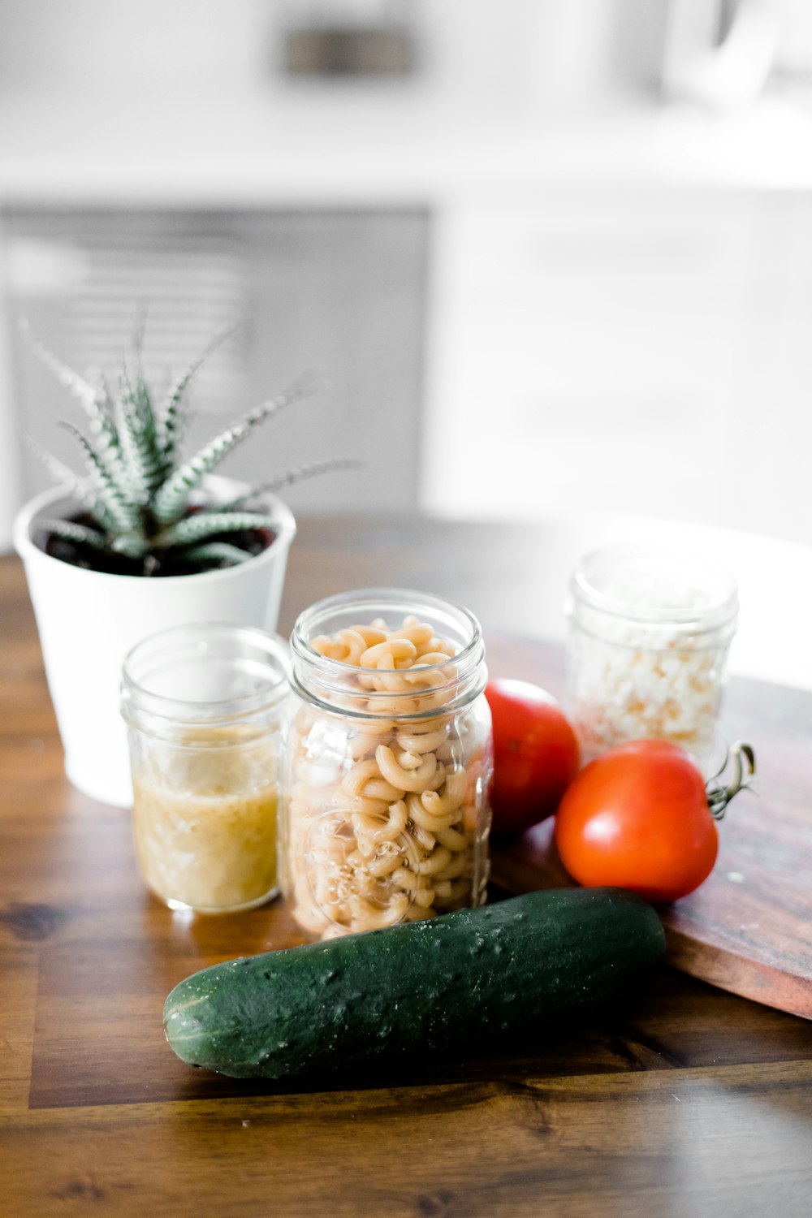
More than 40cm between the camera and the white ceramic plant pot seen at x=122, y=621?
yes
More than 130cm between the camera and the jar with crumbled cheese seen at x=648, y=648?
no
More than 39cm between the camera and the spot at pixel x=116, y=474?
yes
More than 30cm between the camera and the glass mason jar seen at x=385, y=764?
yes
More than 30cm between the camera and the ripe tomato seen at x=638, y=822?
yes
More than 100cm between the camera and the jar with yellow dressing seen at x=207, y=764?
no
